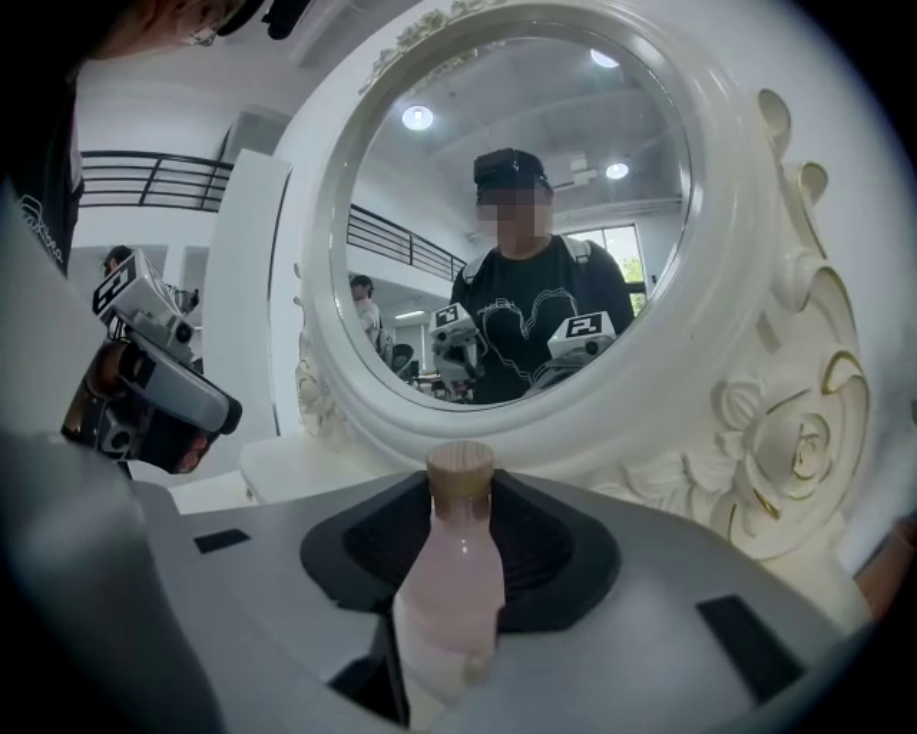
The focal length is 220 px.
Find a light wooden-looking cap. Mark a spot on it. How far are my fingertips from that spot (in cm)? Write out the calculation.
Where the fingertips would meet: pixel (444, 468), depth: about 10.7 cm
Light wooden-looking cap: pixel (460, 470), depth: about 9.7 cm
Forward = object depth - fingertip depth = 9.7 - 10.7 = -1.0 cm
Right of the fingertips: about 0.8 cm
Down from the fingertips: about -0.3 cm
Total distance = sqrt(forward^2 + right^2 + down^2) = sqrt((-1.0)^2 + 0.8^2 + (-0.3)^2) = 1.3 cm
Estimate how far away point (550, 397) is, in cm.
12.0
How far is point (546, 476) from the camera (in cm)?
11.1
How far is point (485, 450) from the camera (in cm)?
11.0
